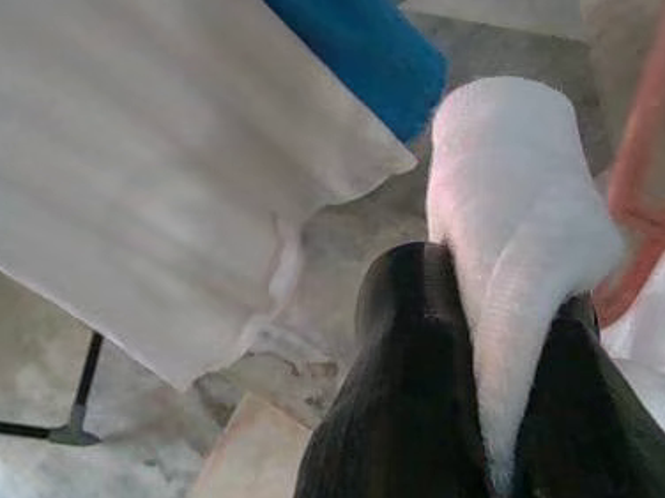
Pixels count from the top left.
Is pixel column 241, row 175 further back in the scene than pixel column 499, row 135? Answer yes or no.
yes
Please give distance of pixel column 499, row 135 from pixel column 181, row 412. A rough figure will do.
39 inches
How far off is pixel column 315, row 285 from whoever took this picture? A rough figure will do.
38 inches
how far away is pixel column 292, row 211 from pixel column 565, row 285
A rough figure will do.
31 inches
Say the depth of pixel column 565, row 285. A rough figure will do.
3 inches
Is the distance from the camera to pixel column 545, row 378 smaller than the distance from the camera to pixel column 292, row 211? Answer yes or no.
yes
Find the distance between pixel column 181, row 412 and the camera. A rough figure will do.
40 inches
